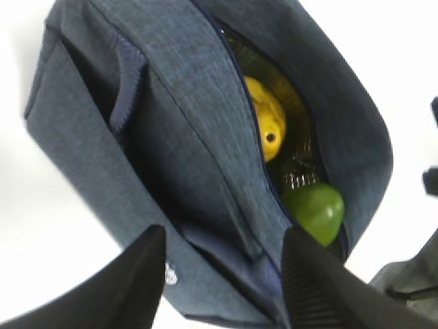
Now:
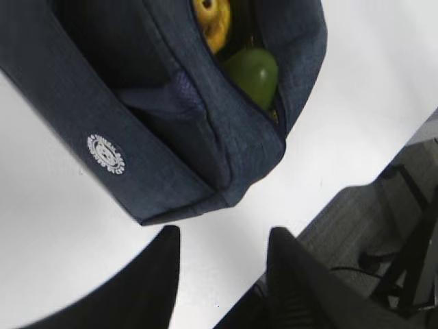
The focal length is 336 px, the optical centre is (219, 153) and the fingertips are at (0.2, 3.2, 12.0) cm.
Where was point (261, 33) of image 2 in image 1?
[322, 161]
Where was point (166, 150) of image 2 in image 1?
[225, 283]
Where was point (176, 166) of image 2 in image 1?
[234, 298]
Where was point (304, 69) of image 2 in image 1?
[369, 200]
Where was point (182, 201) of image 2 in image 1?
[233, 317]
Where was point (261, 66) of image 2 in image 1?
[327, 205]
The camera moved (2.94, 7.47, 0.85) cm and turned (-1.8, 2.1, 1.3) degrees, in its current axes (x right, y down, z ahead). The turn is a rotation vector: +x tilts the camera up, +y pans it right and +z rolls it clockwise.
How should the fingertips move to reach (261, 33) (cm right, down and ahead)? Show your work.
Same point in image 1: (322, 161)
Lens distortion: small
Corrected for the turn = (322, 161) rotated by (1.8, -2.1, -1.3) degrees = (309, 148)
Shift in y = 148 − 33 = 115 px
Pixels from centre = 148 − 153 = -5 px
Depth = (focal length × move down − pixels from centre × move ahead) / shift = (336 × 7.47 − (-5) × 0.85) / 115 = (2509.92 − (-4.25)) / 115 = 2514.17 / 115 = 21.9 cm
Right of the camera = (x − centre x) × depth / focal length = (261 − 219) × 21.9 / 336 = 2.7 cm
Down from the camera = (y − centre y) × depth / focal length = (33 − 153) × 21.9 / 336 = -7.8 cm
Offset = (right, down, depth) − fingertips = (2.7, -7.8, 21.9) − (0.2, 3.2, 12.0) = (2.5, -11.0, 9.9) cm
Between the fingers? no
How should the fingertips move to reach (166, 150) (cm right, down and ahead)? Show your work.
Same point in image 1: (225, 283)
Lens distortion: small
Corrected for the turn = (225, 283) rotated by (1.8, -2.1, -1.3) degrees = (215, 271)
Shift in y = 271 − 150 = 121 px
Pixels from centre = 271 − 153 = 118 px
Depth = (focal length × move down − pixels from centre × move ahead) / shift = (336 × 7.47 − 118 × 0.85) / 121 = (2509.92 − 100.3) / 121 = 2409.62 / 121 = 19.9 cm
Right of the camera = (x − centre x) × depth / focal length = (166 − 219) × 19.9 / 336 = -3.1 cm
Down from the camera = (y − centre y) × depth / focal length = (150 − 153) × 19.9 / 336 = -0.2 cm
Offset = (right, down, depth) − fingertips = (-3.1, -0.2, 19.9) − (0.2, 3.2, 12.0) = (-3.3, -3.4, 7.9) cm
Between the fingers? no
